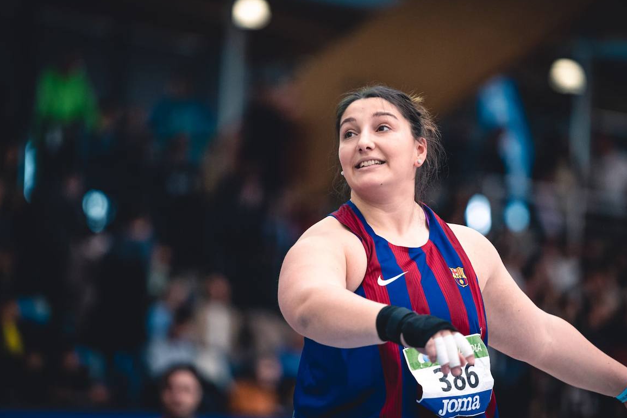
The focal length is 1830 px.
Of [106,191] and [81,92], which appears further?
[81,92]

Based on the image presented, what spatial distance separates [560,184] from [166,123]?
615 cm

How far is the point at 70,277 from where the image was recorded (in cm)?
1579

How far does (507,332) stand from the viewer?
592 centimetres

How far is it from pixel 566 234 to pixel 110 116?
7.09 meters

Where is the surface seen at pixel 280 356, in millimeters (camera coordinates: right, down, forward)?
(-321, 1438, 17865)

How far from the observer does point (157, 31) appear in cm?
3366

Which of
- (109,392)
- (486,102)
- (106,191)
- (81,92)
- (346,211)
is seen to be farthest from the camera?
(486,102)

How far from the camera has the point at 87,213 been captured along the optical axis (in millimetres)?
17652

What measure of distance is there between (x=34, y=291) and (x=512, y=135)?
524 inches

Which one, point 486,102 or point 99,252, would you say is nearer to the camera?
point 99,252

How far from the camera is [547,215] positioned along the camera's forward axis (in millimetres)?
24511

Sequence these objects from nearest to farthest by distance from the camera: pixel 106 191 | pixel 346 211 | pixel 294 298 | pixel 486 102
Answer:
pixel 294 298
pixel 346 211
pixel 106 191
pixel 486 102

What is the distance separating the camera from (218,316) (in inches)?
672

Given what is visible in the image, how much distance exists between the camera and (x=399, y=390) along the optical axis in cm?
500

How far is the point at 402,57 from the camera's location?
21207 mm

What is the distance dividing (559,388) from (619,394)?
12.4 m

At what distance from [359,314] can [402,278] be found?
80 cm

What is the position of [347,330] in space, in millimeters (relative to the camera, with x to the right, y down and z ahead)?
(83, 295, 4453)

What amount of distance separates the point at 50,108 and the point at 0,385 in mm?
7778

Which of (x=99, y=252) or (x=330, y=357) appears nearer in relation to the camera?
(x=330, y=357)

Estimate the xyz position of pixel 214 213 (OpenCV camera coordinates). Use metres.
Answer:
(-0.99, 0.05, 18.40)

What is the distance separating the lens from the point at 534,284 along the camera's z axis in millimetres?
19318
